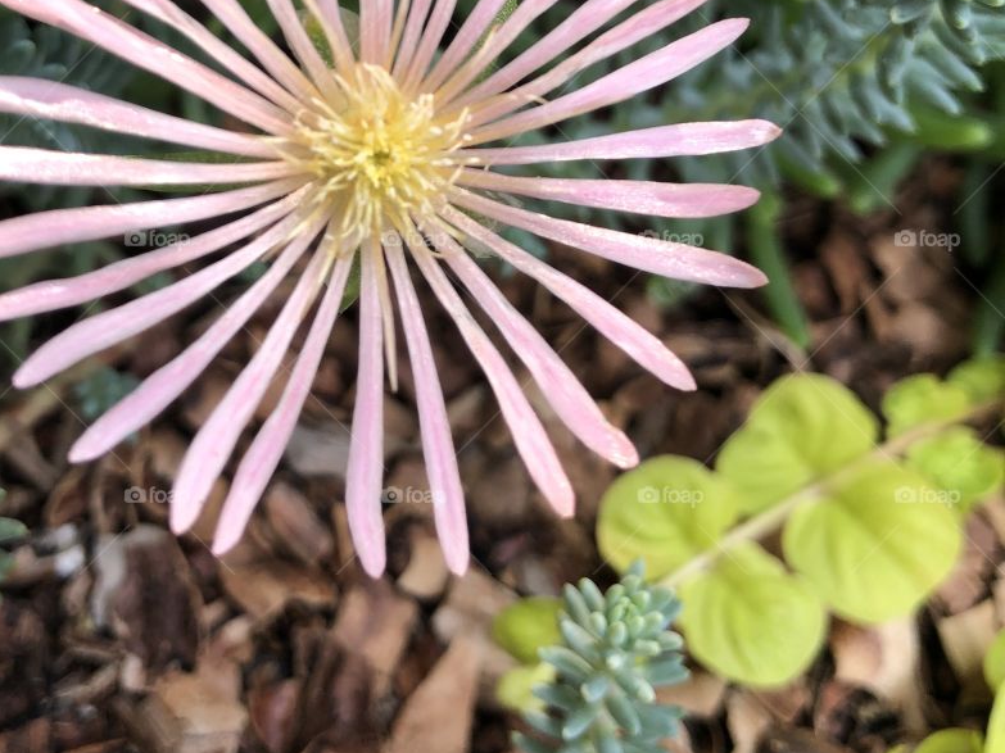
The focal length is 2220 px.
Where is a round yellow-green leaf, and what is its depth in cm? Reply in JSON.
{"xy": [874, 544], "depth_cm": 15.4}
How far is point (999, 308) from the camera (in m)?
0.169
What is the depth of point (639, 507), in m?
0.154
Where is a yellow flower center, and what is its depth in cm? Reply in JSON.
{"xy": [376, 157], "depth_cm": 14.2}
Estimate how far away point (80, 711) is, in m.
0.149
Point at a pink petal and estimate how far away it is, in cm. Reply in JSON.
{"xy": [89, 168], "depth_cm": 12.3}
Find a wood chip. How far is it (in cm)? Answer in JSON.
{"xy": [431, 739], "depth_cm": 15.0}
